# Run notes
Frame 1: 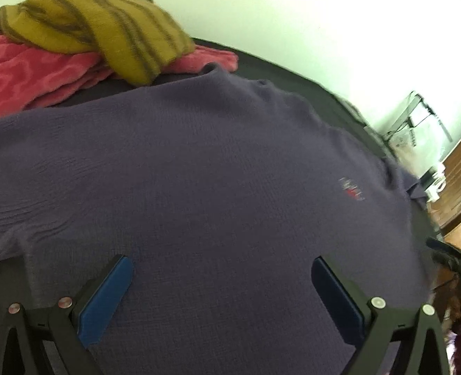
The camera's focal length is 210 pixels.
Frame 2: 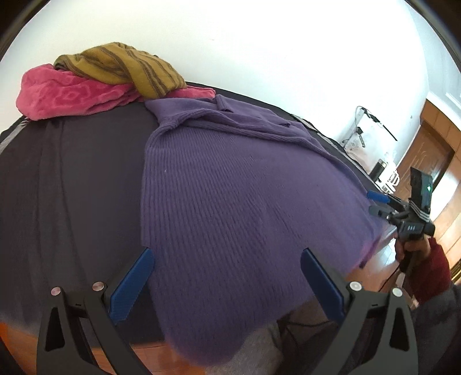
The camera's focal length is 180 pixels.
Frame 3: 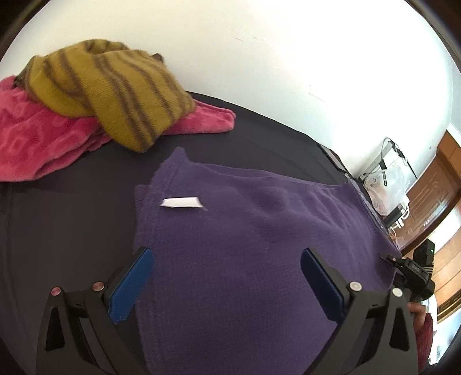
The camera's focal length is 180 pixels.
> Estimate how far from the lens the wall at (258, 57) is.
The wall at (258, 57) has a depth from the camera of 14.9 inches.
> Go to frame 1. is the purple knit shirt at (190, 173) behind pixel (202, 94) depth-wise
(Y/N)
N
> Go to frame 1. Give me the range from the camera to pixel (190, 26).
Along the camera's viewing axis, pixel (190, 26) is 16.2 inches out.
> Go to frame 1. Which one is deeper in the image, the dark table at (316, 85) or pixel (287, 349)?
From the camera's viewpoint, the farther of pixel (287, 349) and the dark table at (316, 85) is the dark table at (316, 85).
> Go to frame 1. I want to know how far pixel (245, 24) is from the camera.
Pixel (245, 24) has a depth from the camera of 17.4 inches.
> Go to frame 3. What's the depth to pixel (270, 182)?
From where the picture was taken, pixel (270, 182) is about 9.4 inches away.
